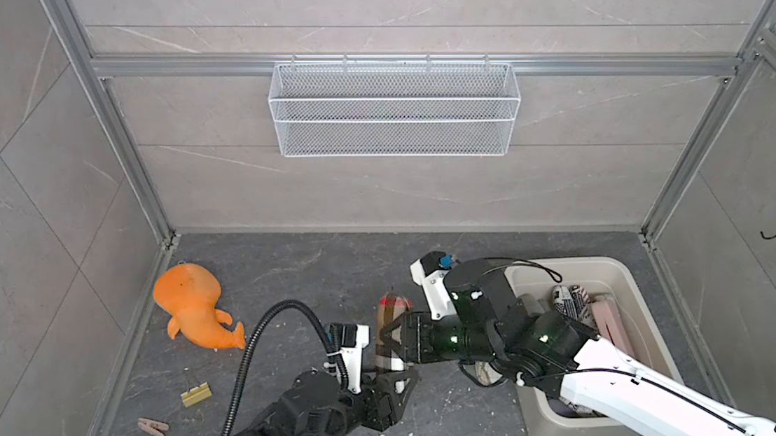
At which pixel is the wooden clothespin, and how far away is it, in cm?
(158, 429), 91.2 cm
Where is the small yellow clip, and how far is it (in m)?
(202, 392), 0.953 m
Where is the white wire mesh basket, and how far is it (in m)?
(305, 98), 0.938 m
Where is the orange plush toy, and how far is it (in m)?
(190, 292), 1.016 m
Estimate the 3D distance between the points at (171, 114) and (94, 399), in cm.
58.3
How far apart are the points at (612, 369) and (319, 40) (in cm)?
73.4
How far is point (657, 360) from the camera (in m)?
0.83
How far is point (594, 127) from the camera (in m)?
1.05
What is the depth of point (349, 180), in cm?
116.4
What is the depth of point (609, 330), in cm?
84.9
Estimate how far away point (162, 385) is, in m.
0.97
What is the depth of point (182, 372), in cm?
99.0
